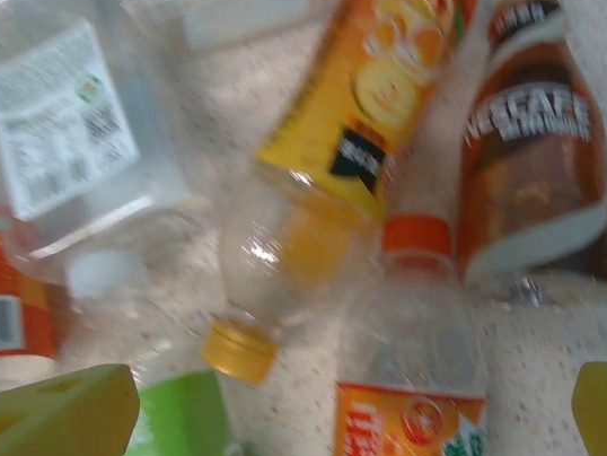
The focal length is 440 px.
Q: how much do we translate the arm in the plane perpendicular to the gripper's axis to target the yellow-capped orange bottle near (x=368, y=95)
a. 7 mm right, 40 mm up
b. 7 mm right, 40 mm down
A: a.
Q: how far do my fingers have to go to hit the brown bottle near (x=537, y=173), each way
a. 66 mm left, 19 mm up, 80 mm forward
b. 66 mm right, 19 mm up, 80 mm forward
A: b.
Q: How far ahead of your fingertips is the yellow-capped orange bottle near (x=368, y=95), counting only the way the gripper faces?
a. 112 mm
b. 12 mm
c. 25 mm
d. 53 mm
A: a.
